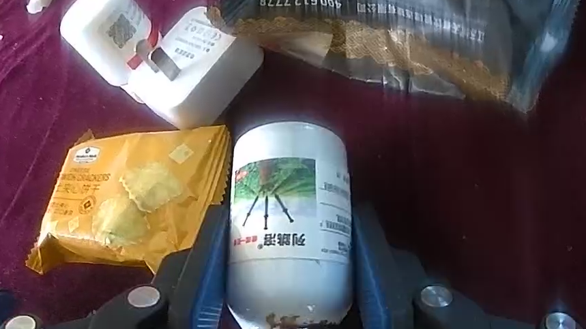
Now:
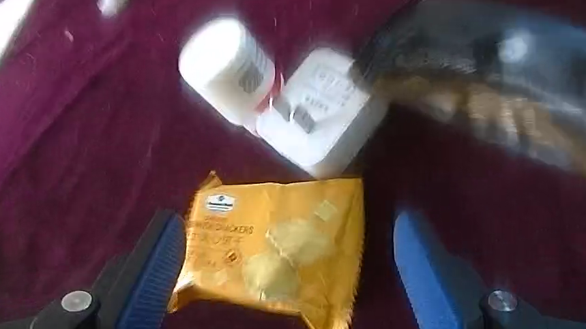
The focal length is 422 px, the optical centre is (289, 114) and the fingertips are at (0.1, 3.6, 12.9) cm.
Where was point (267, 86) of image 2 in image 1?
[140, 40]
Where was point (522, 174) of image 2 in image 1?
[407, 110]
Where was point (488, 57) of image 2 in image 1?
out of view
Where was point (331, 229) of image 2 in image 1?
[186, 172]
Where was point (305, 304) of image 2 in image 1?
[153, 253]
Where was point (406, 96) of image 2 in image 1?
[277, 41]
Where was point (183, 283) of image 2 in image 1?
[44, 235]
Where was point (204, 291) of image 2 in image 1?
[61, 243]
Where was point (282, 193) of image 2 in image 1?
[141, 140]
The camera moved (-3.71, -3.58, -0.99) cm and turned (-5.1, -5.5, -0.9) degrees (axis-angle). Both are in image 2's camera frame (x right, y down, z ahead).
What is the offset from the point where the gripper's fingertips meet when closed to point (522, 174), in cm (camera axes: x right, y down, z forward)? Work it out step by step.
In image 1: (407, 110)
Lens distortion: too large to triangulate
Depth by eye ≈ 14.3 cm
Right of the camera ≈ 9.0 cm
Down from the camera ≈ 2.3 cm
Offset = (right, down, depth) - fingertips = (9.0, 2.3, 14.3) - (0.1, 3.6, 12.9) = (8.9, -1.3, 1.4) cm
Would closing now pinch that exact spot? no
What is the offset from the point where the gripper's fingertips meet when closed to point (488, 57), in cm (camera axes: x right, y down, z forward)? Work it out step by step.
In image 1: out of view, so can't triangulate
Depth by eye ≈ 13.8 cm
Right of the camera ≈ 7.1 cm
Down from the camera ≈ -2.0 cm
Offset = (right, down, depth) - fingertips = (7.1, -2.0, 13.8) - (0.1, 3.6, 12.9) = (7.0, -5.6, 0.9) cm
Would closing now pinch that exact spot? no
